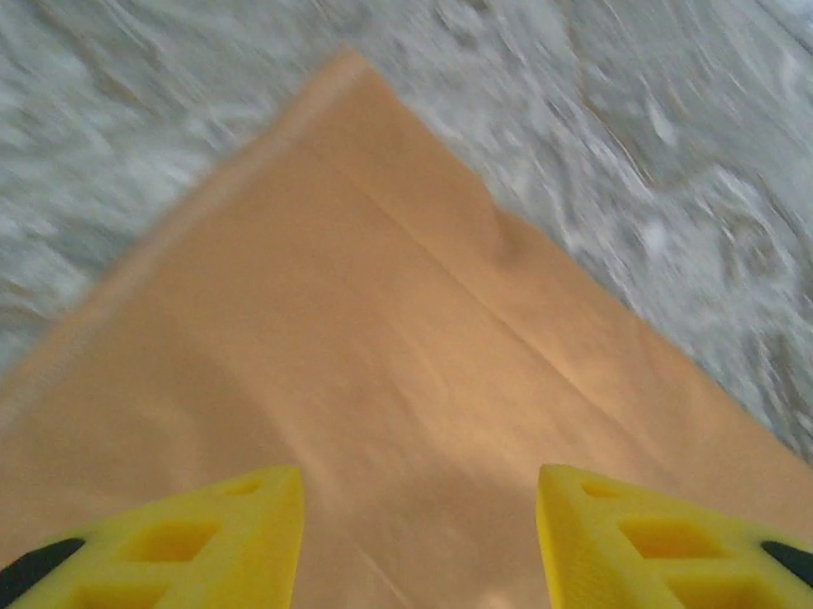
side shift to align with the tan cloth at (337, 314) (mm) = left 38
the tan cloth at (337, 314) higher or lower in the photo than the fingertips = higher
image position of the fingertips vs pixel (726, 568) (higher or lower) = higher
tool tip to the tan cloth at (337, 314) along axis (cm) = 14.0
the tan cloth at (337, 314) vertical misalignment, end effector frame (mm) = down 33
